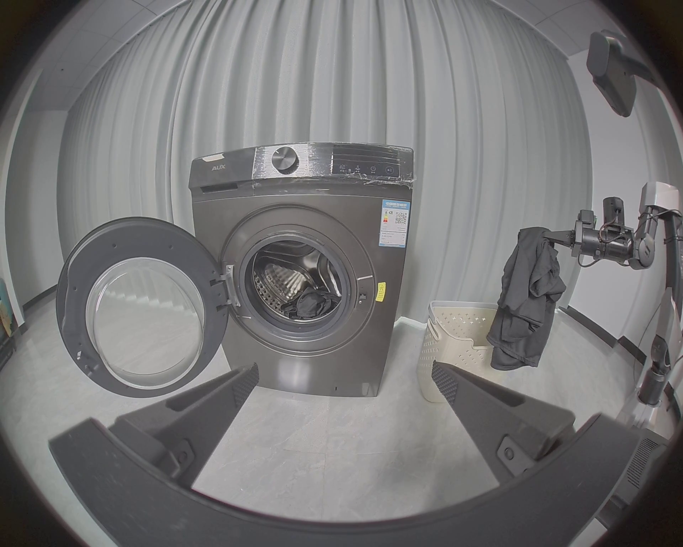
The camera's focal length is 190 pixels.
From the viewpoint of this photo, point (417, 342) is 992mm away.
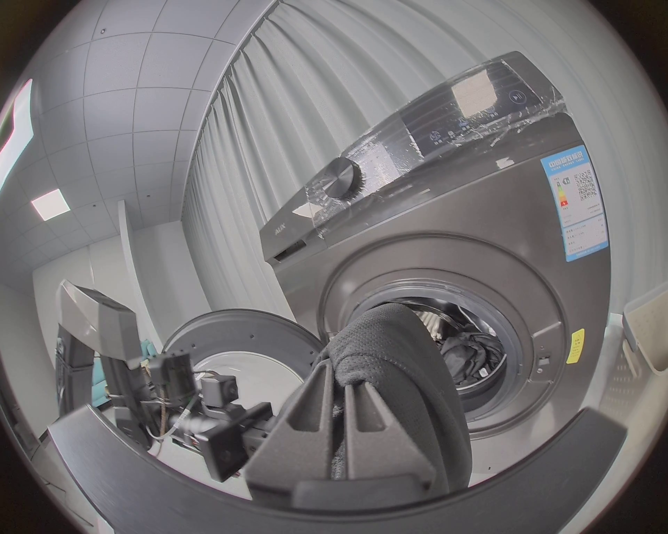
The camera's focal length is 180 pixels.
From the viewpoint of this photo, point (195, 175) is 2171mm away.
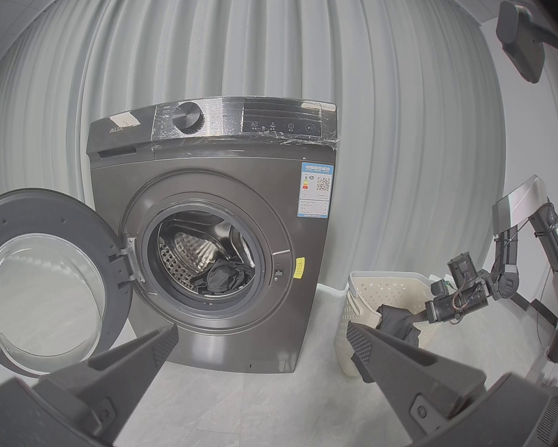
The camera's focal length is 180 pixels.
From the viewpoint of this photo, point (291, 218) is 382mm away.
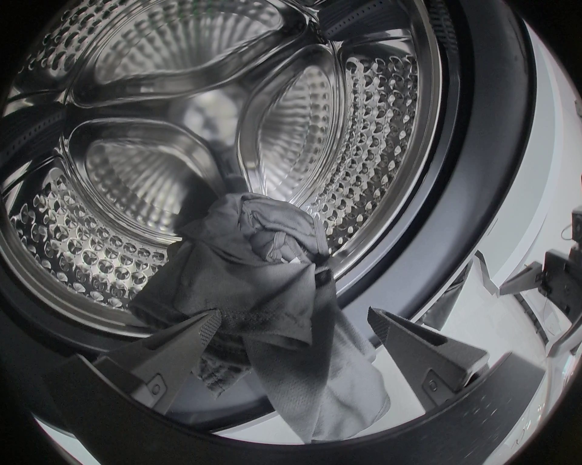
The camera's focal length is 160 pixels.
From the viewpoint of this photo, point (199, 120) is 177mm away.
